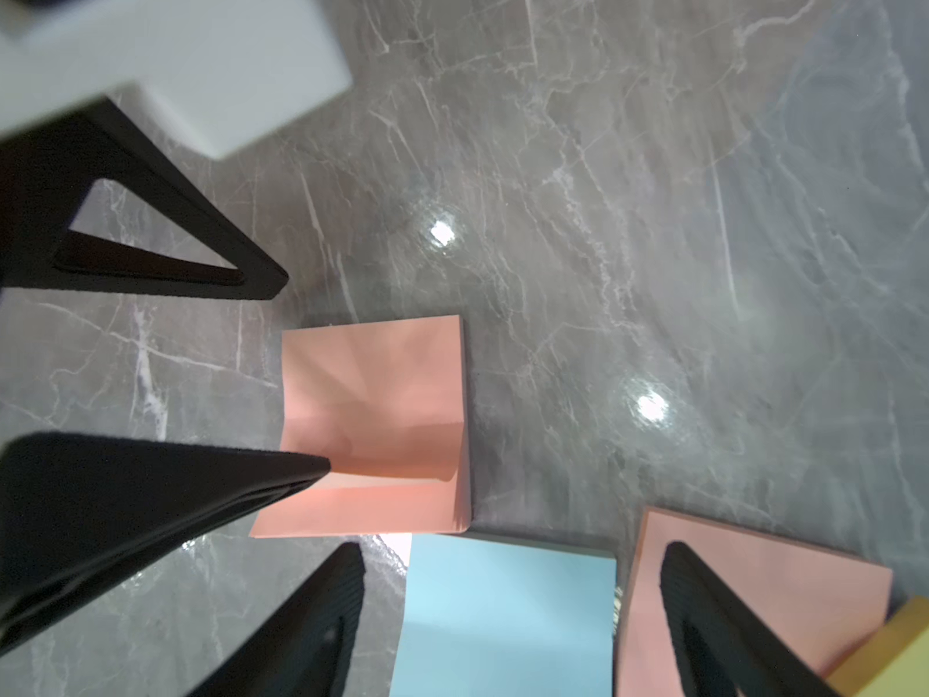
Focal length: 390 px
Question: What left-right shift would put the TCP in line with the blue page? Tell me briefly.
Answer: Roughly 0.3 cm to the left for the blue page.

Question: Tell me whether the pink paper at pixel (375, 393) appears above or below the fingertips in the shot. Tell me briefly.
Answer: The pink paper at pixel (375, 393) appears above the fingertips in the shot.

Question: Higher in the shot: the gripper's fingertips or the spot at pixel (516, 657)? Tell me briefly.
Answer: In the shot, the gripper's fingertips appear higher than the spot at pixel (516, 657).

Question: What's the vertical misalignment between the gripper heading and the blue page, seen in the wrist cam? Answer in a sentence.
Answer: I'd say 6.1 cm down.

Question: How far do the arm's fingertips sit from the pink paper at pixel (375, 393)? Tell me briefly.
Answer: Approximately 8.9 cm.

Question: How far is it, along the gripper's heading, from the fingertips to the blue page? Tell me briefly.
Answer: 1.9 cm in the pointing direction.

